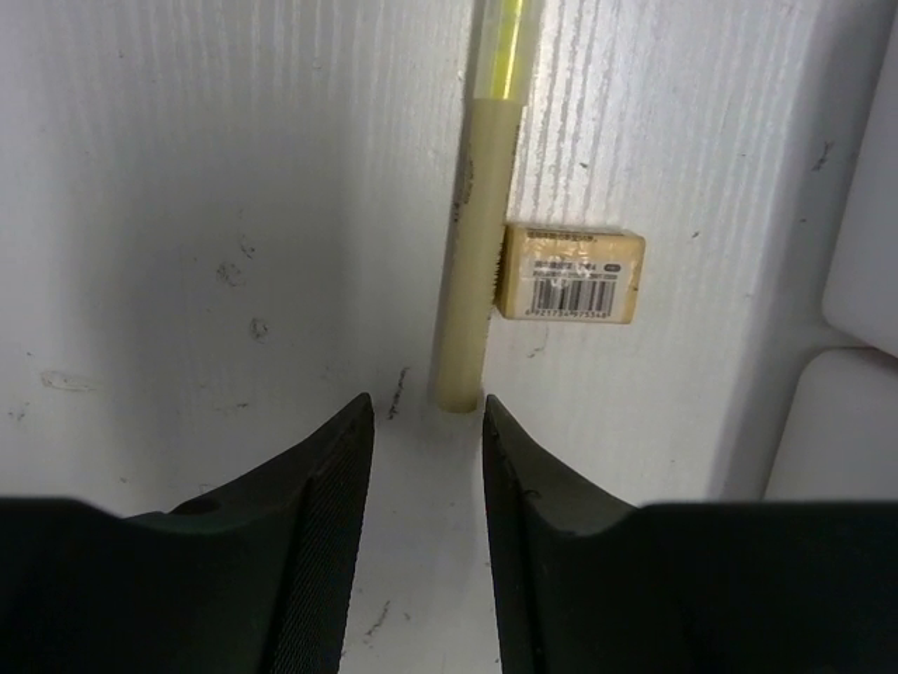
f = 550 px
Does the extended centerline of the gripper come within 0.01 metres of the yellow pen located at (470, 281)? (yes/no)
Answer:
No
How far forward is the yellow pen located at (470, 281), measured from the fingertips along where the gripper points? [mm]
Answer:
17 millimetres
